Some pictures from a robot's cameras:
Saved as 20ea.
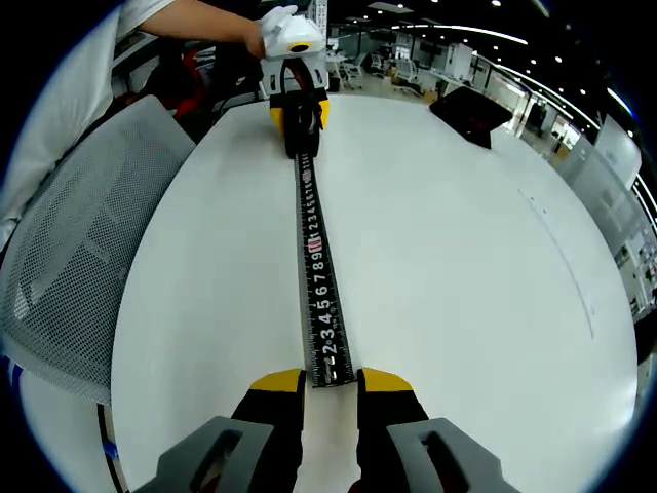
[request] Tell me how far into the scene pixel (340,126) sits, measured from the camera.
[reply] 12.2 inches
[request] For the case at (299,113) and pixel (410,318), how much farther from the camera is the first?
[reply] 3.1 inches
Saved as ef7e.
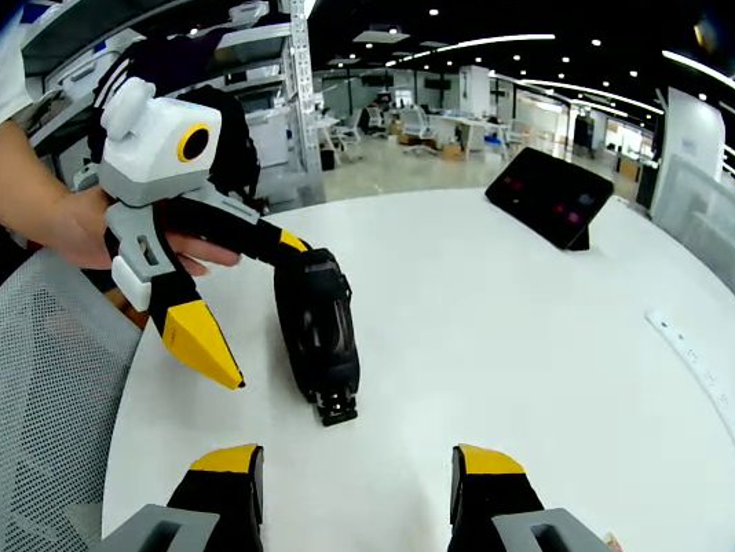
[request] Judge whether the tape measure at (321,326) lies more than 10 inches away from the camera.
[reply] nope
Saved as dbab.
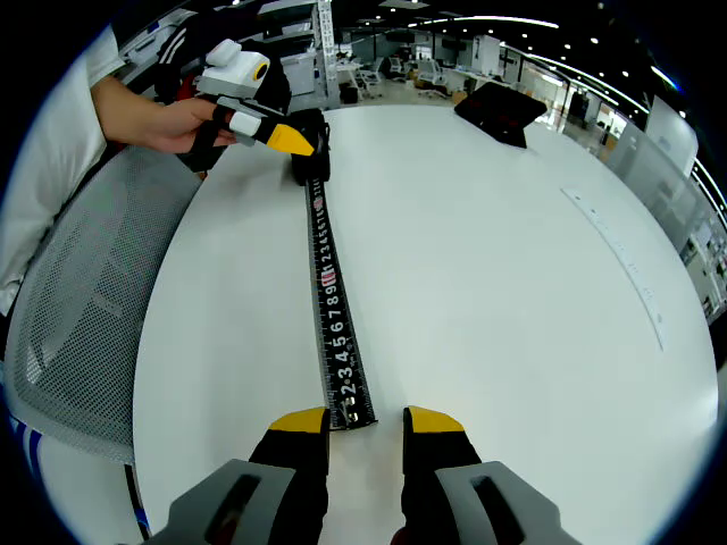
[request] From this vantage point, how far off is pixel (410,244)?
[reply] 7.6 inches
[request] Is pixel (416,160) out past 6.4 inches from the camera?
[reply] yep
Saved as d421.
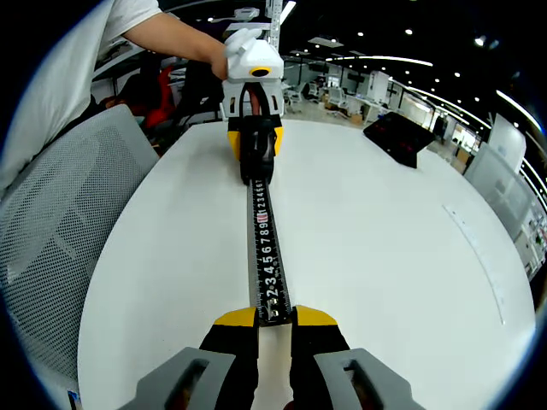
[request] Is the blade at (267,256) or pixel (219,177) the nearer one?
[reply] the blade at (267,256)
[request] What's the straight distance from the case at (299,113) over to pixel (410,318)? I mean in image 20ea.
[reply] 10.1 inches
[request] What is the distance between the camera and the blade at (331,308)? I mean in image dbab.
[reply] 6.1 inches
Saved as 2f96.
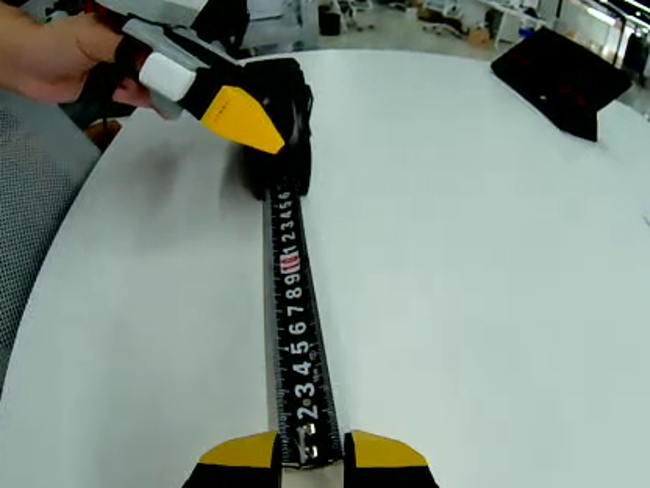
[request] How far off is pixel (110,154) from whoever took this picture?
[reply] 11.9 inches
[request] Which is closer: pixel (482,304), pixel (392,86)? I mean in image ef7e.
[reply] pixel (482,304)
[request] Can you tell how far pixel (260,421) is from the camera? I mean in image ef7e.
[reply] 6.7 inches
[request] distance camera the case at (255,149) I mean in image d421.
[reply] 8.4 inches
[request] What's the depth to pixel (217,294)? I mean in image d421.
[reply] 5.1 inches
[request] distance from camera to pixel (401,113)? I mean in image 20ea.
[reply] 14.7 inches
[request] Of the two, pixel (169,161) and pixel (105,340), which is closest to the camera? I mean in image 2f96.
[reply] pixel (105,340)
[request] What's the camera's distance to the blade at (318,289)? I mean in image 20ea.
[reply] 5.8 inches
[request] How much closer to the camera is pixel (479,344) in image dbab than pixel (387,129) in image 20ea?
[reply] 6.3 inches
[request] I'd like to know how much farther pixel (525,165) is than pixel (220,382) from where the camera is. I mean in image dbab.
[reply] 5.6 inches
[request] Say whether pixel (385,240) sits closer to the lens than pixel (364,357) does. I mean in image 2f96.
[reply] nope
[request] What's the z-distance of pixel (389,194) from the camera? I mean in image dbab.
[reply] 9.1 inches
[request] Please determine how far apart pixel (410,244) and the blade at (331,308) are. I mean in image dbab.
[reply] 3.4 inches
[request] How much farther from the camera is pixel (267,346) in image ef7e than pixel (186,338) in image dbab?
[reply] 3.3 inches
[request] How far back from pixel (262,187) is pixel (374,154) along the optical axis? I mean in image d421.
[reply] 5.5 inches
